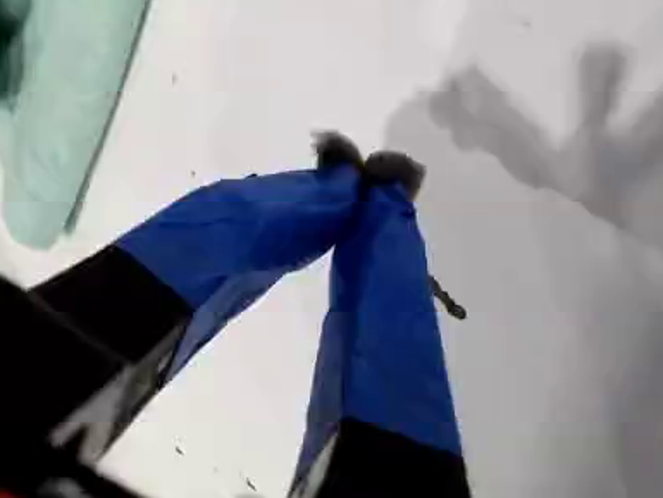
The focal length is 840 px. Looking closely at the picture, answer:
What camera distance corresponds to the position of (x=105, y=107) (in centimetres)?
24.3

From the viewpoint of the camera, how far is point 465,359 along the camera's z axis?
0.550 feet

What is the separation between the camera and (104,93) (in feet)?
0.787

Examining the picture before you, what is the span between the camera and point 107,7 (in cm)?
22.2

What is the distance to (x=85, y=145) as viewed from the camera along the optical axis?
25.4 cm

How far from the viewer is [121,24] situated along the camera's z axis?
0.734 feet

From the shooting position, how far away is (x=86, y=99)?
0.243m
